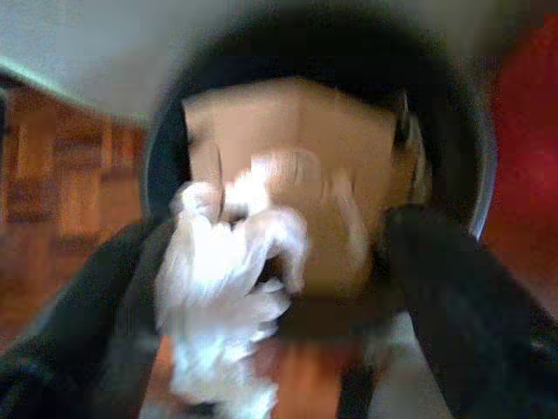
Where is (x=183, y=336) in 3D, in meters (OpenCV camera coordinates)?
(-0.025, 0.034, 0.093)

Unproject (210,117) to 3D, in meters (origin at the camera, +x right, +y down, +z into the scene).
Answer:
(-0.070, -0.094, 0.368)

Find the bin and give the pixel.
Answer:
(471, 175)

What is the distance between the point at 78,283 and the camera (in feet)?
0.209

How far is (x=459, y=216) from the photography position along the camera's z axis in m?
0.282

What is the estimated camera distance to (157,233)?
81 mm

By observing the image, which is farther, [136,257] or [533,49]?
[533,49]

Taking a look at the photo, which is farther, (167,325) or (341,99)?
(341,99)

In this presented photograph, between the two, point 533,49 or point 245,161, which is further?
point 245,161

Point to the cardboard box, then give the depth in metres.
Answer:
(305, 157), 0.425 metres

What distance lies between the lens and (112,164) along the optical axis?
0.735 meters

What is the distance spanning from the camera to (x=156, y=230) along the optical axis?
8.2cm

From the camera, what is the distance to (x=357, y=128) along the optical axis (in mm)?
353

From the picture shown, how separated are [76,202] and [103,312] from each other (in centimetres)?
80.5

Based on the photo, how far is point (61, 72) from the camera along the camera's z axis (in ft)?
1.489

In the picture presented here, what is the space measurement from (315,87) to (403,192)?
0.145 meters

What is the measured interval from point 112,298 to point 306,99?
0.354 metres

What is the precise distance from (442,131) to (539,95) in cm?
7.9

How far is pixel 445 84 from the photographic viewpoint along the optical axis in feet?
0.919
